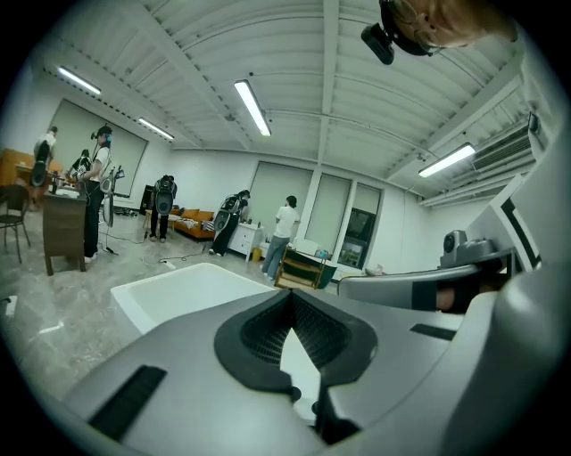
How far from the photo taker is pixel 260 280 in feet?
6.885

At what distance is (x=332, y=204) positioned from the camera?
124.46 inches

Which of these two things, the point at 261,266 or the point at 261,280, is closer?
the point at 261,280

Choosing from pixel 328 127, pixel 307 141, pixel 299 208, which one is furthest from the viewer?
pixel 299 208

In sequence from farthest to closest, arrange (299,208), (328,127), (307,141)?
(299,208) → (307,141) → (328,127)

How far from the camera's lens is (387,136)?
1.651 m

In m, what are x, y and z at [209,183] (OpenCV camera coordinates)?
(-2.250, -1.252, 3.484)

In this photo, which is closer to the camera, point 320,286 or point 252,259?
point 320,286

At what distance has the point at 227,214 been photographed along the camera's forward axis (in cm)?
258.0

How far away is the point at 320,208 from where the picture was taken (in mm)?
3195

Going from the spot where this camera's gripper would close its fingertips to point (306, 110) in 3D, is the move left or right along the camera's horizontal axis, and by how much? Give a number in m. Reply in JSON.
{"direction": "right", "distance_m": 0.297}

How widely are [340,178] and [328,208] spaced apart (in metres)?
0.842

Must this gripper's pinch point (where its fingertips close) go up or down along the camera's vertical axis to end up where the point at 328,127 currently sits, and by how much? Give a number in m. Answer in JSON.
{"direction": "up", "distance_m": 1.767}

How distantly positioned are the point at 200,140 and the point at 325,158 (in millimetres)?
3683

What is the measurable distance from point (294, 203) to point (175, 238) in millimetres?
2796

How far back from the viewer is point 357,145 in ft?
7.170

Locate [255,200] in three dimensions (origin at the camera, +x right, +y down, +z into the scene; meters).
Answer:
(-0.816, -0.659, 3.401)

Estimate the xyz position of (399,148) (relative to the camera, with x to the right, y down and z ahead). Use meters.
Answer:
(1.963, -1.371, 1.760)

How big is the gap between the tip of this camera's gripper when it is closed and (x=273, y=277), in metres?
2.317

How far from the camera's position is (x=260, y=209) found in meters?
3.378

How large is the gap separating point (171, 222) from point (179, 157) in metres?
2.510

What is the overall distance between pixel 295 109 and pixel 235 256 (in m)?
3.078

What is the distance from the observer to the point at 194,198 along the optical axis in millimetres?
3506

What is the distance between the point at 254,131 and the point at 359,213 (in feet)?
10.174

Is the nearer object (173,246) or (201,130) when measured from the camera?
(173,246)

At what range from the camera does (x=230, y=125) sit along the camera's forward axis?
7.254ft

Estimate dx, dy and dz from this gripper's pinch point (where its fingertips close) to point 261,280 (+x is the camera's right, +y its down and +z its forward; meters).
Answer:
(-0.428, 0.860, 2.016)
